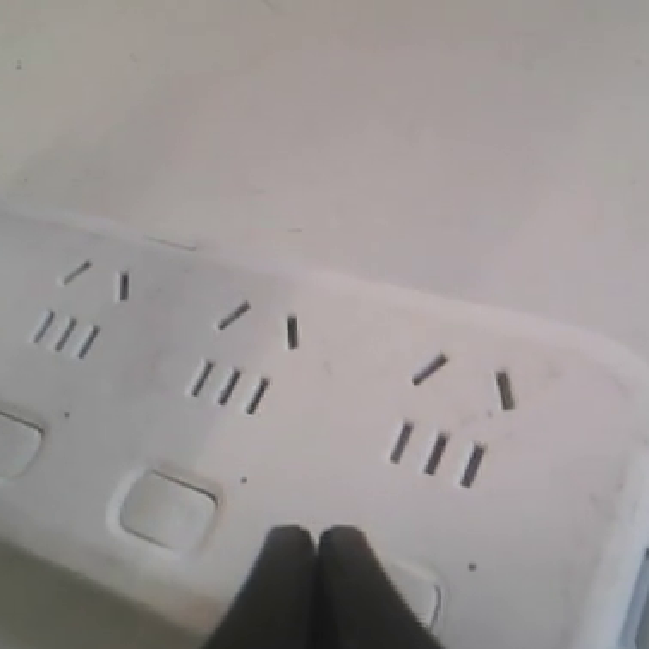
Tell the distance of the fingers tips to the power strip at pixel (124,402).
5.0 cm
